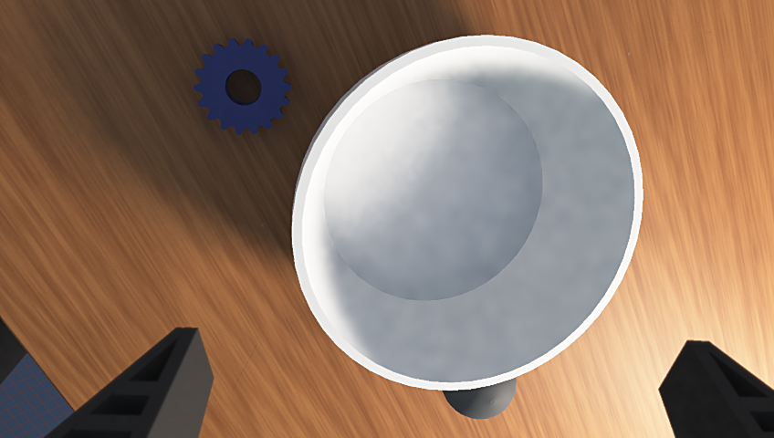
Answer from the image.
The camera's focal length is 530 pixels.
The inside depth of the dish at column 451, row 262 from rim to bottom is 56 mm.
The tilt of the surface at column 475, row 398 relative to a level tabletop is 25 degrees.
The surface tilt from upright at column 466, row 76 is 26 degrees.
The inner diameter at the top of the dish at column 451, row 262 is 140 mm.
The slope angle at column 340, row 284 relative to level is 70 degrees.
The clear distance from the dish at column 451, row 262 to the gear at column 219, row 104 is 18 mm.
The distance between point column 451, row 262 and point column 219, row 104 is 137 mm.
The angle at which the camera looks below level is 70 degrees.
